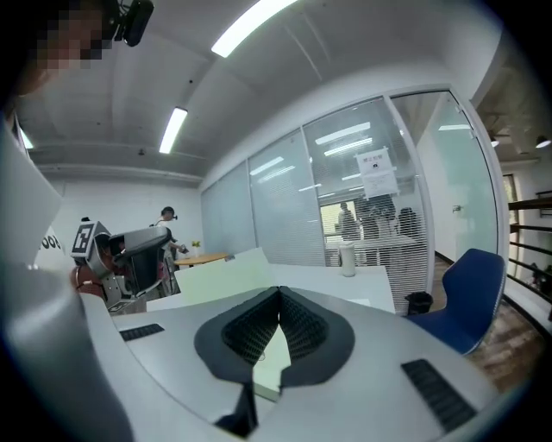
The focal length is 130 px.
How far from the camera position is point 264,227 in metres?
1.921

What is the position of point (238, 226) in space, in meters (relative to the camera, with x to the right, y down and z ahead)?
(-0.751, 0.059, 2.307)

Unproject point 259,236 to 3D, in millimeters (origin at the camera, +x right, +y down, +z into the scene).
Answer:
(-320, 211, 2000)

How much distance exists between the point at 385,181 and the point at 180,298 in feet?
5.887

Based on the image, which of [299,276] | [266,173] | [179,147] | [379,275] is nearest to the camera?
[379,275]

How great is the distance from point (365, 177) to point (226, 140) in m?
2.807

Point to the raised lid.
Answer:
(228, 276)

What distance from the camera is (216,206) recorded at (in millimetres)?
2798

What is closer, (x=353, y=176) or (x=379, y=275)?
(x=379, y=275)

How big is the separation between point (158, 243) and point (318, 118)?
1872 mm

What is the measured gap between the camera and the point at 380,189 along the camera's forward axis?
103.5 centimetres

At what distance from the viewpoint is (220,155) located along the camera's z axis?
8.691ft

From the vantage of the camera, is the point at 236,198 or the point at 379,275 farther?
the point at 236,198

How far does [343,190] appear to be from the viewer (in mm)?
1247

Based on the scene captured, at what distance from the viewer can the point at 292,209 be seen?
162.1cm

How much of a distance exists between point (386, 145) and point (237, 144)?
7.909 ft

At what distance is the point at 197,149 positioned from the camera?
2.883 meters

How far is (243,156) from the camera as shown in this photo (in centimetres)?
215.8
